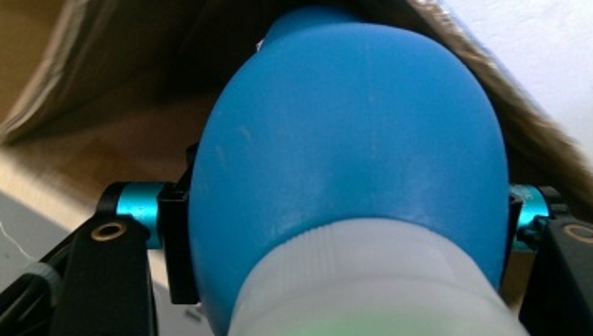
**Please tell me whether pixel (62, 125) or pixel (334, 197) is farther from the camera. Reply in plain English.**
My answer is pixel (62, 125).

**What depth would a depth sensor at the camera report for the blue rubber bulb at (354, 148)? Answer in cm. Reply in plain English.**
It's about 7.0 cm away.

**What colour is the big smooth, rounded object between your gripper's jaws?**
The rounded object is blue.

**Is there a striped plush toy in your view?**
No, there isn't.

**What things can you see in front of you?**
I can see a smooth rounded object with a whitish translucent part in front of it, brown cardboard, and black gripper parts on both sides.

